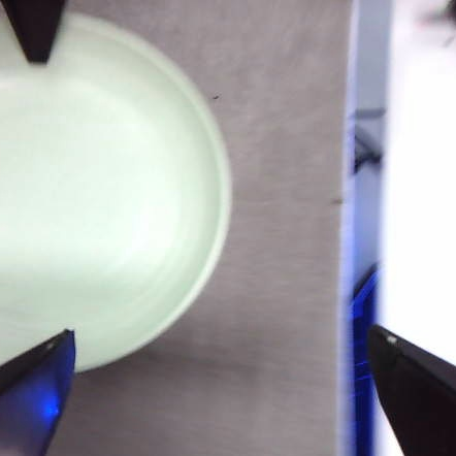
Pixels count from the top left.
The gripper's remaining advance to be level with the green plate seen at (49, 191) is 12.9 cm.
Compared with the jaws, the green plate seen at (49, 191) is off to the left.
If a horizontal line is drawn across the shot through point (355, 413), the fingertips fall above it.
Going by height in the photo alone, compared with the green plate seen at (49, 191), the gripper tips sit lower.
